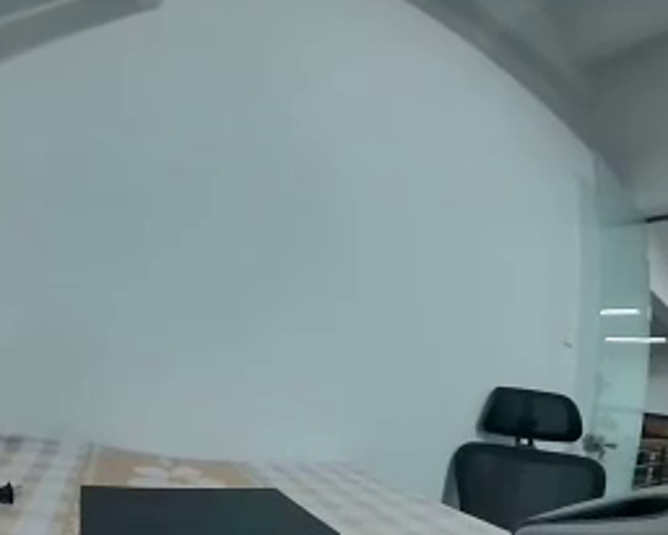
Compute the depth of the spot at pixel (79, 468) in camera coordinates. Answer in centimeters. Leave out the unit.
52.4
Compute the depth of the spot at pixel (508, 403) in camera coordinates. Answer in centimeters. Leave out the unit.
129.8
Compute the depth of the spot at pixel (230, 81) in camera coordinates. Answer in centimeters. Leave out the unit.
101.0
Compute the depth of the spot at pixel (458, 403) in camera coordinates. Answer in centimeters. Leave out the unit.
122.1
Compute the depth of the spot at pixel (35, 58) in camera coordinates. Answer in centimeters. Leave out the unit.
76.1
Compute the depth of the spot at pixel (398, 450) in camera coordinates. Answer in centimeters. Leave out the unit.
106.1
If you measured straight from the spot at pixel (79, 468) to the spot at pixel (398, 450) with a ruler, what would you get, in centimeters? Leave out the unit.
85.9
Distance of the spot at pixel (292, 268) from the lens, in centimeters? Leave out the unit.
98.6
